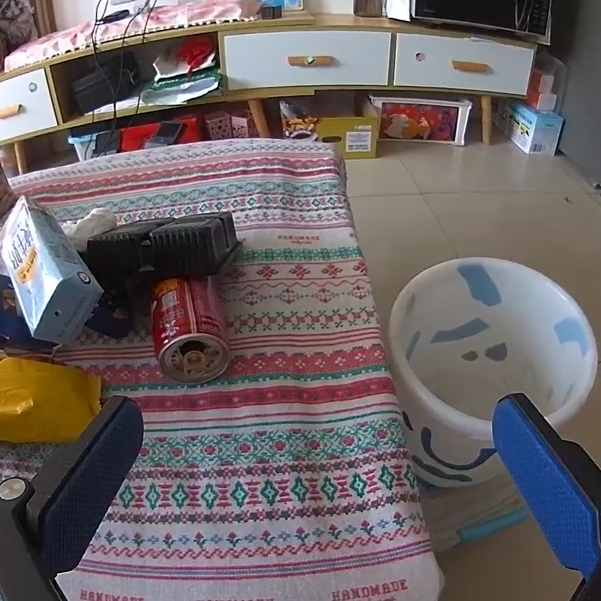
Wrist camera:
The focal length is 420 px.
### The white bin @ (478, 329) should sit in the middle of the final image. Adding canvas is not allowed, only trimming: which side, left or right?
left

### If the image were flipped top to bottom before planning, on which side, right or left, would the white bin @ (478, 329) appear?
right

